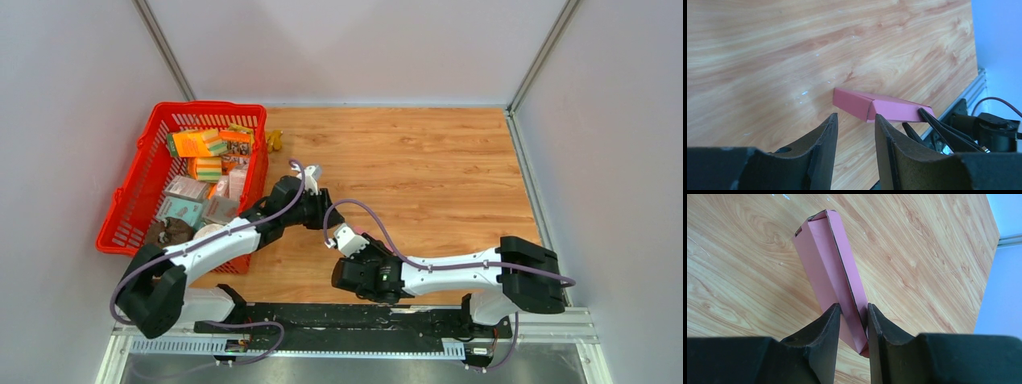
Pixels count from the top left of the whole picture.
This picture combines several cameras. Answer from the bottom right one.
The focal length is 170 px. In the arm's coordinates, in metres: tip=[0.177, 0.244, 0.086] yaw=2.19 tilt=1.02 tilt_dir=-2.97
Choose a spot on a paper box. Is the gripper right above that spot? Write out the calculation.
Paper box: at (823, 261)
Going straight down, the gripper lands at: (846, 308)
Gap right in the picture ≈ -0.022 m
Gap up in the picture ≈ 0.039 m
Picture right, in the arm's axes = (cos(yaw), sin(yaw)) = (cos(2.19), sin(2.19)) = (-0.580, 0.814)
Picture up, in the arm's axes = (-sin(yaw), cos(yaw)) = (-0.814, -0.580)
Move = gap right · picture right + gap up · picture up = -0.022 · (-0.580, 0.814) + 0.039 · (-0.814, -0.580) = (-0.019, -0.041) m
Target = tip + move = (0.177, 0.244) + (-0.019, -0.041) = (0.158, 0.203) m
Distance to move = √((-0.019)² + (-0.041)²) = 0.045 m
Lined up (within 0.02 m)? 0.045 ≥ 0.02, so no
